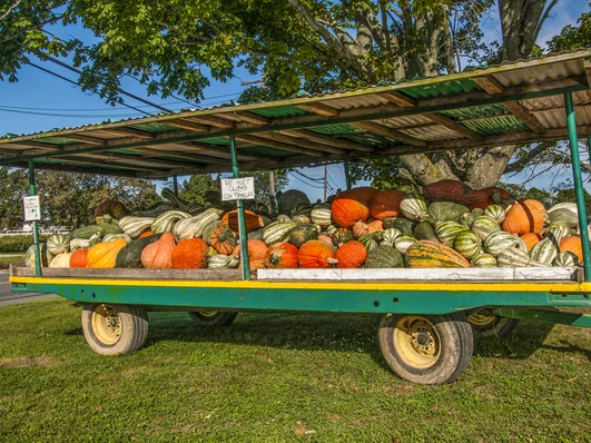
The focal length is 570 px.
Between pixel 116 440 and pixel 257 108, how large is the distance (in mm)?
3024

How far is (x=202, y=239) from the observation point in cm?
676

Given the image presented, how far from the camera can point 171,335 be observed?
320 inches

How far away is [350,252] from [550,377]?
2215mm

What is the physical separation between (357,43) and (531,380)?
28.7ft

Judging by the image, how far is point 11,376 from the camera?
6.24m

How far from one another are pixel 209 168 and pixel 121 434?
5.53m

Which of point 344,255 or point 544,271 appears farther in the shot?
point 344,255

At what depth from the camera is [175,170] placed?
9.65m

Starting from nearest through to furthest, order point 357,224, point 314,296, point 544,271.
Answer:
point 544,271, point 314,296, point 357,224

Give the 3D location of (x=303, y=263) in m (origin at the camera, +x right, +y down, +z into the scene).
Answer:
(0.08, 0.44, 5.93)

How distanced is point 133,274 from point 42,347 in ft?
7.16

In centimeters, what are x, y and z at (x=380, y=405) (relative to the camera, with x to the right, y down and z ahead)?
(71, 155, 477)

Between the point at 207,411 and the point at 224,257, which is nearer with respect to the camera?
the point at 207,411

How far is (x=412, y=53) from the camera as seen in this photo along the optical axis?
1195 cm

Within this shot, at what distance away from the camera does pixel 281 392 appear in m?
5.26

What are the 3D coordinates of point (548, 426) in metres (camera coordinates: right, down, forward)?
(1.86, 1.51, 4.14)

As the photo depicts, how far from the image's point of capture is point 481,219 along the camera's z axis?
19.1ft

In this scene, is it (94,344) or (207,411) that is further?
(94,344)

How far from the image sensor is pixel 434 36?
40.0 ft

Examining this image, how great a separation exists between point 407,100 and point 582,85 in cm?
142

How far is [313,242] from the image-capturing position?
6.05 m

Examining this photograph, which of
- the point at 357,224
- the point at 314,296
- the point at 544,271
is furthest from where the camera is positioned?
the point at 357,224
